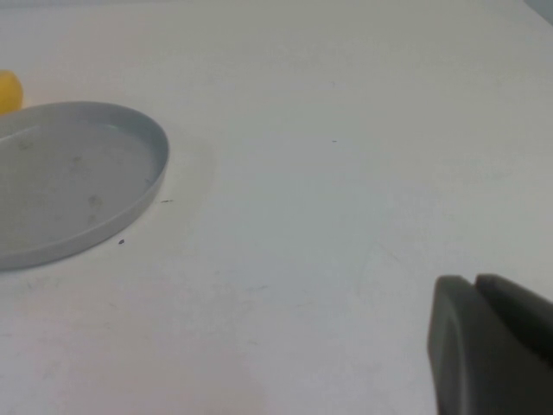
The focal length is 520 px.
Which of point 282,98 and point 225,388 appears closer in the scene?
point 225,388

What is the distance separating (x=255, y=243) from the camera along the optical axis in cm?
33.3

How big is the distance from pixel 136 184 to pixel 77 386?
0.524 feet

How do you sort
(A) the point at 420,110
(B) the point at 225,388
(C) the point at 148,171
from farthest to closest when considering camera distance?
(A) the point at 420,110, (C) the point at 148,171, (B) the point at 225,388

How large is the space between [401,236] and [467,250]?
0.04m

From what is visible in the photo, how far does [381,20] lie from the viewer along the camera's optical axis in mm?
619

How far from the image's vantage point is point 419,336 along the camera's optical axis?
0.28 meters

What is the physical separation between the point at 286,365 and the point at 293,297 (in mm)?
44

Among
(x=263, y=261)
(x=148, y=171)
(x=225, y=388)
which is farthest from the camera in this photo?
(x=148, y=171)

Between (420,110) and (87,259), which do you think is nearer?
(87,259)

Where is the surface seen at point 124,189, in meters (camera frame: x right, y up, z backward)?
(-0.106, 0.021, -0.373)

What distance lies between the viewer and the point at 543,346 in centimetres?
8.7

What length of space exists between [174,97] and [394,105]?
0.20 metres

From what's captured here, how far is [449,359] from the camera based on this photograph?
0.11 metres

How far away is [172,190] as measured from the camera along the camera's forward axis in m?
0.38

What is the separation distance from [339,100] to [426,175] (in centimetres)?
12.7

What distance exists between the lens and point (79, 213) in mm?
353

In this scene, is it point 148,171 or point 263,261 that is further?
point 148,171

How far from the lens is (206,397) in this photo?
253 millimetres

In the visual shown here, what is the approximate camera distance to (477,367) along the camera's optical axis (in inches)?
3.08

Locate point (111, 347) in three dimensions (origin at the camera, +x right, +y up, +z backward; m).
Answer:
(-0.085, -0.067, -0.275)

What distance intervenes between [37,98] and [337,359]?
370 mm

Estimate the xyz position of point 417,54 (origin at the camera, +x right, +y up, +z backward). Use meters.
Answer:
(0.148, 0.171, -0.547)
